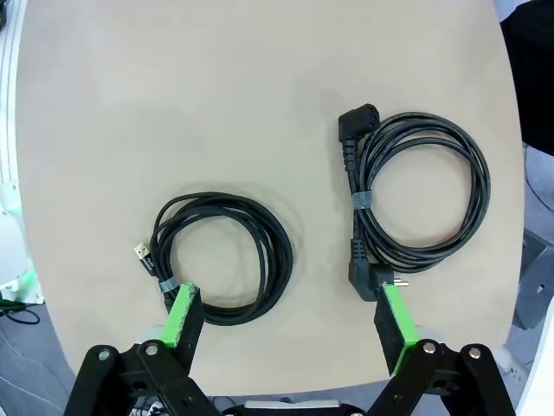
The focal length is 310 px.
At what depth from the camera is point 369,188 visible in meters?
0.27

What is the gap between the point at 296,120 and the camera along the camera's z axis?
275 millimetres

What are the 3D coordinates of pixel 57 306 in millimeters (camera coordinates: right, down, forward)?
(-283, 118, 315)

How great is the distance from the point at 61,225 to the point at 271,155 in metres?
0.25

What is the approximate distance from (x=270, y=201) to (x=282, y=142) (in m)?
0.06

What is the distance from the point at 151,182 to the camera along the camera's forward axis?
28.7 centimetres

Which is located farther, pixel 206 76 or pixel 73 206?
pixel 73 206

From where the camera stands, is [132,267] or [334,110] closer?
[334,110]

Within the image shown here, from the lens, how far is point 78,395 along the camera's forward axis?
65mm

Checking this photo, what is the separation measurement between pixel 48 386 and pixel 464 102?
6.946ft

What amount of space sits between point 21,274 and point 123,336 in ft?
1.09

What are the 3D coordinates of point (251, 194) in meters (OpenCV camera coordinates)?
(-0.025, -0.018, 0.287)

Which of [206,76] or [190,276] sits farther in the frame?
[190,276]

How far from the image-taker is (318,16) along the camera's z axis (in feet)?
0.84

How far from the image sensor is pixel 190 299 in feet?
0.40

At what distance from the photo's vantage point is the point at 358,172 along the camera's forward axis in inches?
10.44

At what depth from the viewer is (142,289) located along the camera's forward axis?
0.31m

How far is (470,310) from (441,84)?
0.25 m

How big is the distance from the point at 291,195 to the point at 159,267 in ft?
0.47

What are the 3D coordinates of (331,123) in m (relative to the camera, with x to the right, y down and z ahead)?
(0.048, -0.083, 0.275)

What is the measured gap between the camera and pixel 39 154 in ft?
0.94
